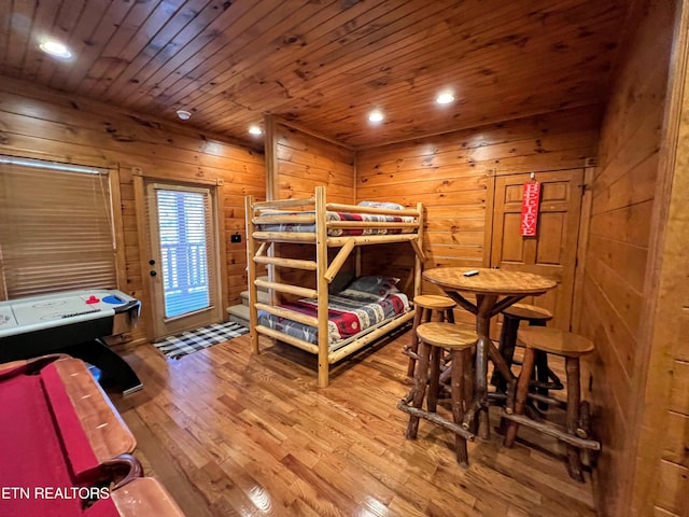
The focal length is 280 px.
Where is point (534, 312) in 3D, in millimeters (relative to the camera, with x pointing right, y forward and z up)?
(1440, 2117, -412)

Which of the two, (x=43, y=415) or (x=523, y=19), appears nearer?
(x=43, y=415)

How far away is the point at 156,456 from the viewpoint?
5.61 ft

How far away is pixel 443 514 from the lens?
1363mm

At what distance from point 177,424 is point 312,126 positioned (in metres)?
3.29

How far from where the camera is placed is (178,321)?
366 cm

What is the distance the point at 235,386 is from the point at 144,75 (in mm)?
2748

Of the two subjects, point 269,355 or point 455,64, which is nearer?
point 455,64

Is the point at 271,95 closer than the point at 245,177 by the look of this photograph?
Yes

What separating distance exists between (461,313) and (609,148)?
2285 mm

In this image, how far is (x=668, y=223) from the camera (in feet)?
2.91

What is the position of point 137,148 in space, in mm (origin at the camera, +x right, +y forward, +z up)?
(-2306, 3107, 1228)

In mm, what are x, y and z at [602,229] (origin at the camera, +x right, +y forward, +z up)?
(1942, 2104, 215)

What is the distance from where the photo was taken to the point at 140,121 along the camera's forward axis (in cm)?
312

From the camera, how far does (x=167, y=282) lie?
3.53m

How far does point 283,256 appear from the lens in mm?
3236

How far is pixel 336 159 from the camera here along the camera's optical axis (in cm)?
409

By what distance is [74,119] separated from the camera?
271 centimetres

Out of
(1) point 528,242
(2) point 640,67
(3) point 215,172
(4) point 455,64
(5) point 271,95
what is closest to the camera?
(2) point 640,67

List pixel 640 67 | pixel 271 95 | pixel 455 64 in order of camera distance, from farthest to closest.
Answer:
1. pixel 271 95
2. pixel 455 64
3. pixel 640 67

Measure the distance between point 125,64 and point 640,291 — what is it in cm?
345

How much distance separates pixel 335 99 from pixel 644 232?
2.53 meters

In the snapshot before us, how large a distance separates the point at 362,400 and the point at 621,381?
1.62 meters
